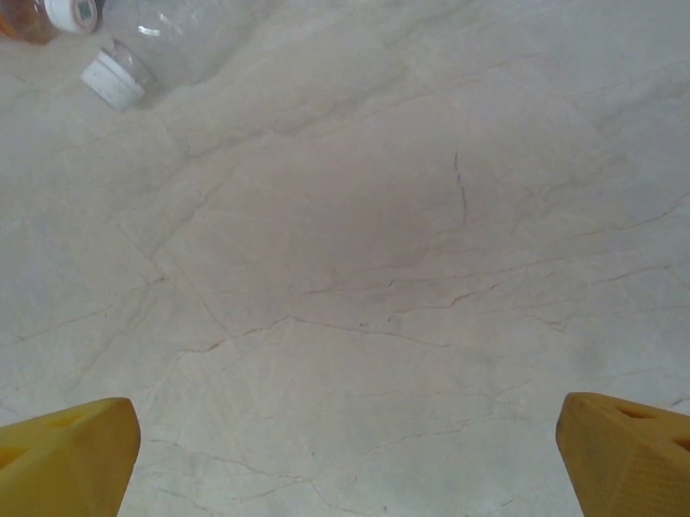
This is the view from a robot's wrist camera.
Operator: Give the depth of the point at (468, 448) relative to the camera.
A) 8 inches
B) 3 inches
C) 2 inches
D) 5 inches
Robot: A) 8 inches
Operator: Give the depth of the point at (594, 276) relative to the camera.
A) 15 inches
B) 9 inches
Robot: B) 9 inches
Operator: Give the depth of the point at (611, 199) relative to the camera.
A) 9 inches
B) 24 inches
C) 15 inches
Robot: A) 9 inches
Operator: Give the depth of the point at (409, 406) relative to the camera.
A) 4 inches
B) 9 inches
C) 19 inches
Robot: B) 9 inches
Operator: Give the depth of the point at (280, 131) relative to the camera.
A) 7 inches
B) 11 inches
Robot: B) 11 inches
